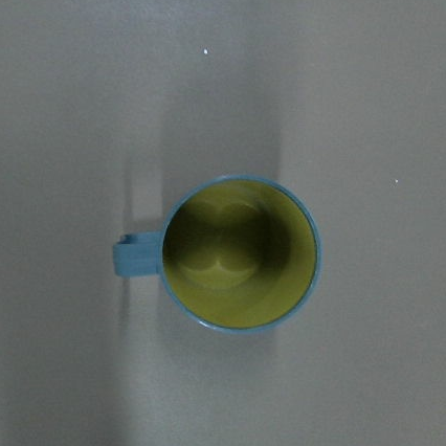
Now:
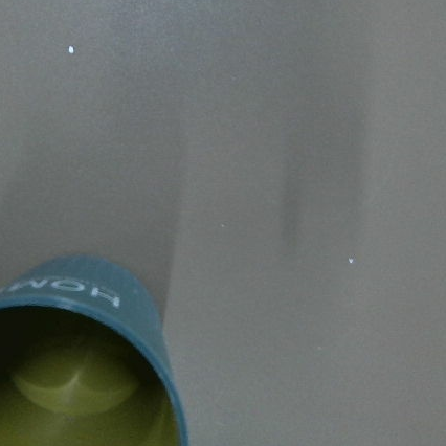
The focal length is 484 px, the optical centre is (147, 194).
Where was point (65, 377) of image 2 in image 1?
[209, 263]
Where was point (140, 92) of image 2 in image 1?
[251, 73]
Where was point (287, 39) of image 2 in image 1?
[346, 33]
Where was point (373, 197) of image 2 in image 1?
[410, 134]
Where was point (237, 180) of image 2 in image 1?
[318, 128]
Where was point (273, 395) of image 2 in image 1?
[350, 270]
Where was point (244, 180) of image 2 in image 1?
[323, 127]
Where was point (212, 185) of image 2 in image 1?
[301, 132]
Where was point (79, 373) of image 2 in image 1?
[219, 259]
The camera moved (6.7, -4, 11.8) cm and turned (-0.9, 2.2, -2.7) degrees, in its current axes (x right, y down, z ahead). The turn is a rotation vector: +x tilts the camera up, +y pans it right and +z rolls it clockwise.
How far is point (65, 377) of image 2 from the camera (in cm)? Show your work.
In image 1: (209, 263)
Lens distortion: small
Corrected for the turn = (209, 263) rotated by (0.9, -2.2, 2.7) degrees = (187, 257)
Shift in x = 187 - 65 = 122 px
Pixels from centre = 187 - 147 = 40 px
Depth = (focal length * move right - pixels from centre * move ahead) / shift = (484 * 6.7 - 40 * 11.8) / 122 = (3242.8 - 472) / 122 = 2770.8 / 122 = 22.7 cm
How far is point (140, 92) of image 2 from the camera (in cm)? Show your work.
In image 1: (251, 73)
Lens distortion: small
Corrected for the turn = (251, 73) rotated by (0.9, -2.2, 2.7) degrees = (238, 70)
Shift in x = 238 - 140 = 98 px
Pixels from centre = 238 - 147 = 91 px
Depth = (focal length * move right - pixels from centre * move ahead) / shift = (484 * 6.7 - 91 * 11.8) / 98 = (3242.8 - 1073.8) / 98 = 2169 / 98 = 22.1 cm
